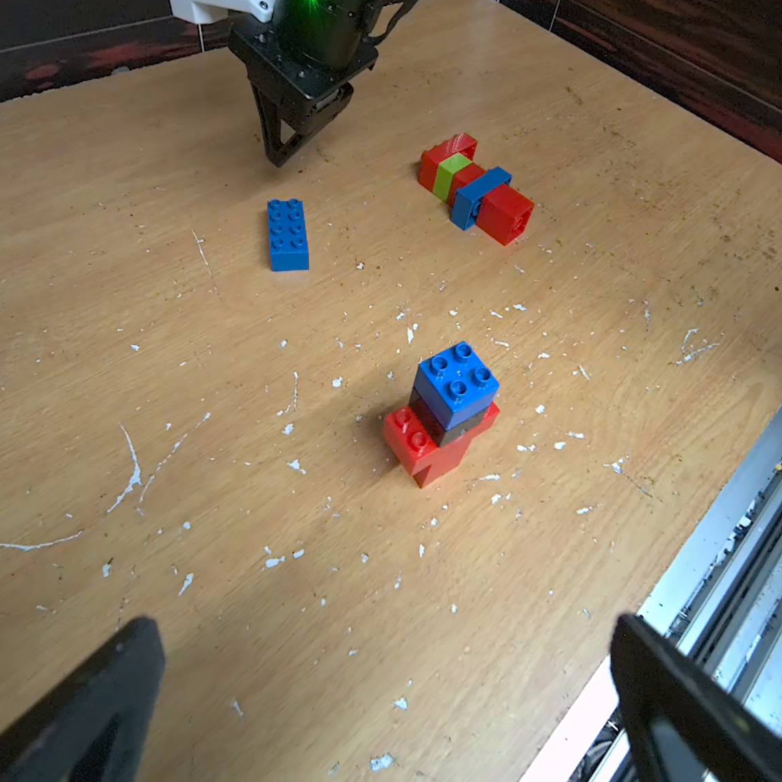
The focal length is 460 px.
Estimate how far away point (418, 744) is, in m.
0.234
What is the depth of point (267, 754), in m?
0.226
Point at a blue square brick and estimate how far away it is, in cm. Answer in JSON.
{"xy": [471, 195], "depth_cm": 42.8}
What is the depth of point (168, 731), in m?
0.225
